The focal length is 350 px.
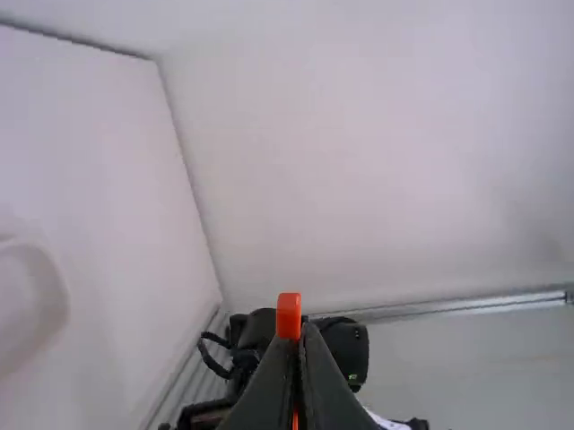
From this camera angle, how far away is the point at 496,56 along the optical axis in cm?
79.4

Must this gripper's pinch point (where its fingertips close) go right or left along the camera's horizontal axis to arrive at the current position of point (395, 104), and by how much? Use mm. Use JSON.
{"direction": "right", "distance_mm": 244}

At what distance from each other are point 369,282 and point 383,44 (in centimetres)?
62.1

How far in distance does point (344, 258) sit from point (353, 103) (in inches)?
16.40

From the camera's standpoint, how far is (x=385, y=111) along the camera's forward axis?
85.9 centimetres

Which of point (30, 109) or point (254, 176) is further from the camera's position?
point (254, 176)

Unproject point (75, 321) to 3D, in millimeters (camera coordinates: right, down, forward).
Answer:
(-329, 155, 520)

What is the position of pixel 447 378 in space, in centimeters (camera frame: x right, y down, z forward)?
(45.5, 47.9, 103.8)

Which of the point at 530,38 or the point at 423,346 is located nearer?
the point at 530,38

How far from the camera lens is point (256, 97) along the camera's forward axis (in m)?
0.89

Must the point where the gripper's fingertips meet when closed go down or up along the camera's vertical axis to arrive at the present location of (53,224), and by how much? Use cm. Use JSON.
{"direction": "up", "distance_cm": 2.6}

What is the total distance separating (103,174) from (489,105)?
0.85 meters

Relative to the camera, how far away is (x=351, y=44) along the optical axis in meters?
0.82

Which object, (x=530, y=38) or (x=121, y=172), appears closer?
(x=121, y=172)

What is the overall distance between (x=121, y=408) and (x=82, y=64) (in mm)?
606

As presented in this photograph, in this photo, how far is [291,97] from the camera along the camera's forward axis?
87.8cm

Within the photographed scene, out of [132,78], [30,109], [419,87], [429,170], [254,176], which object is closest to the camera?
[30,109]

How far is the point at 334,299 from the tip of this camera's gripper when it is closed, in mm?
965

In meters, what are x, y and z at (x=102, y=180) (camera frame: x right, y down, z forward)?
(-0.346, -0.068, 0.626)

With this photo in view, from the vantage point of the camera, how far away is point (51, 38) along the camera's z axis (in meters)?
0.56

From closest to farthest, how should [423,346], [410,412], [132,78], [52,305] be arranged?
[52,305]
[132,78]
[423,346]
[410,412]

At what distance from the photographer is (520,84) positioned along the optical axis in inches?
31.66

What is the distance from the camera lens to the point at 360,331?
332 millimetres

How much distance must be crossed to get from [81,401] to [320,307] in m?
0.66

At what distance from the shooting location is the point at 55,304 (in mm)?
461

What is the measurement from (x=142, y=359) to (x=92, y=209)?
295 millimetres

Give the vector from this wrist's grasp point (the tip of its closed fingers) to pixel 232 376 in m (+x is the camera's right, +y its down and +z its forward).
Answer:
(-0.053, 0.100, 0.202)
